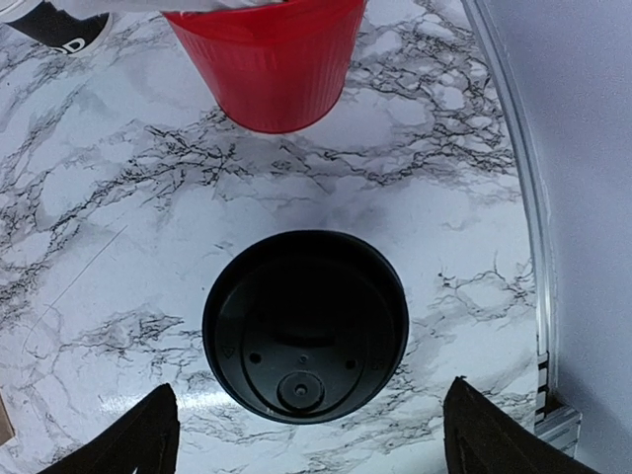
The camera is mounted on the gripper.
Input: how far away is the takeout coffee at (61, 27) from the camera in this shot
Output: 18.7 cm.
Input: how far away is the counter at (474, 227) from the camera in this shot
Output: 25.3 cm.
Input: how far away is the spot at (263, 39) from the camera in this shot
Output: 11.5 cm.
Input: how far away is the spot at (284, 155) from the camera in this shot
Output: 24.8 cm.
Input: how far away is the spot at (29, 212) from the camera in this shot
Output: 24.1 cm.
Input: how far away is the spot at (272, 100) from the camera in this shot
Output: 18.1 cm.
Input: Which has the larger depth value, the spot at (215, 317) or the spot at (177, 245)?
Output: The spot at (177, 245).
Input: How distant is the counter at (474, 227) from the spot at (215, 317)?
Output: 21.4 cm.
